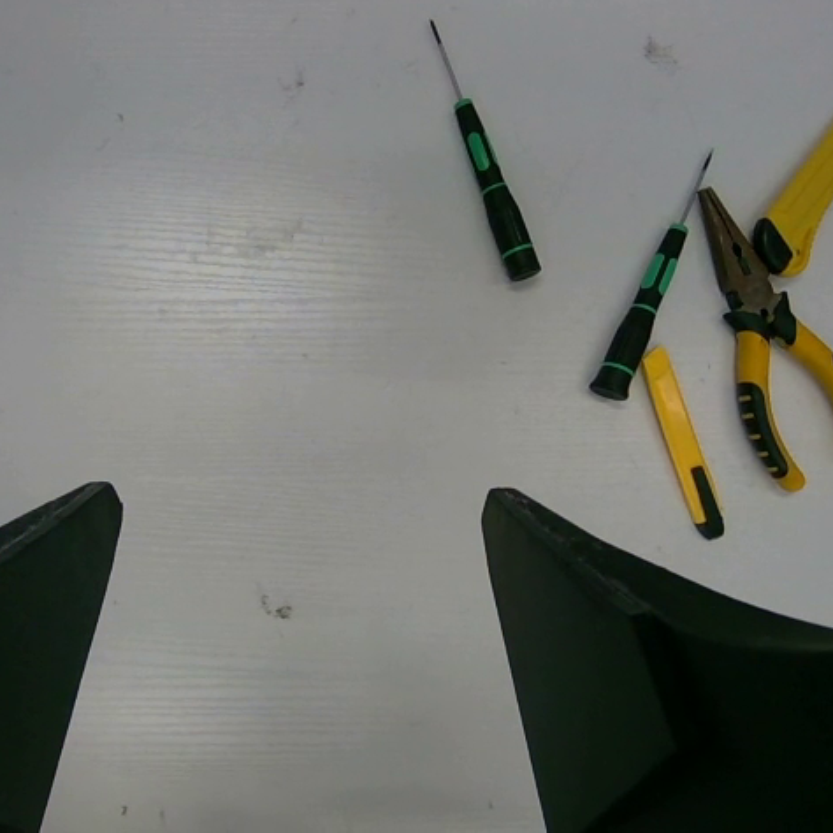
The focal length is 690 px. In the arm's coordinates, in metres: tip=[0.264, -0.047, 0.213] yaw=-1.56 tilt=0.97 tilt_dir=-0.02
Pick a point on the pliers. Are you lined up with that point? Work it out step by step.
Pliers: at (760, 315)
Where the gripper would land if lowered vertically: (295, 490)
Offset right in the picture ~ 0.235 m
Offset up in the picture ~ 0.089 m
Picture right, in the arm's axes = (cos(yaw), sin(yaw)) = (cos(-1.56), sin(-1.56)) = (0.011, -1.000)
Picture up, in the arm's axes = (-sin(yaw), cos(yaw)) = (1.000, 0.011)
Move = offset right * picture right + offset up * picture up = 0.235 * (0.011, -1.000) + 0.089 * (1.000, 0.011) = (0.092, -0.234) m
Target = tip + move = (0.264, -0.047) + (0.092, -0.234) = (0.356, -0.281) m
Distance to move = sqrt(0.092**2 + (-0.234)**2) = 0.251 m
Lined up (within 0.02 m)? 0.251 >= 0.02, so no
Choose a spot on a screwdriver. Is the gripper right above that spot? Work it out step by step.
Screwdriver: at (510, 231)
Where the gripper would land if lowered vertically: (295, 490)
Offset right in the picture ~ 0.106 m
Offset up in the picture ~ 0.130 m
Picture right, in the arm's axes = (cos(yaw), sin(yaw)) = (cos(-1.56), sin(-1.56)) = (0.011, -1.000)
Picture up, in the arm's axes = (-sin(yaw), cos(yaw)) = (1.000, 0.011)
Move = offset right * picture right + offset up * picture up = 0.106 * (0.011, -1.000) + 0.130 * (1.000, 0.011) = (0.131, -0.105) m
Target = tip + move = (0.264, -0.047) + (0.131, -0.105) = (0.395, -0.152) m
Distance to move = sqrt(0.131**2 + (-0.105)**2) = 0.168 m
Lined up (within 0.02 m)? 0.168 >= 0.02, so no
